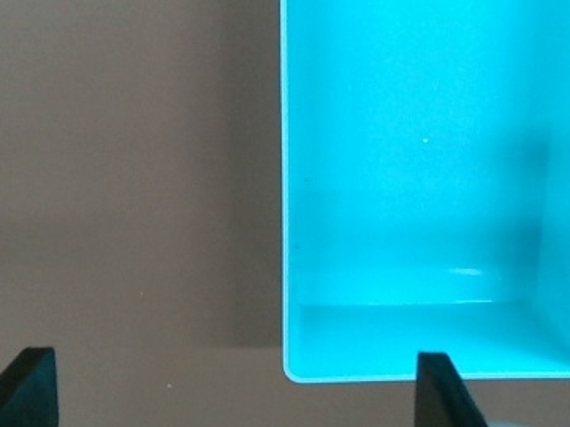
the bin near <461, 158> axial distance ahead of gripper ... 35.3 centimetres
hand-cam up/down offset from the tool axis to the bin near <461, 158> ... 0.6 centimetres up
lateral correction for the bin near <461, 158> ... Right
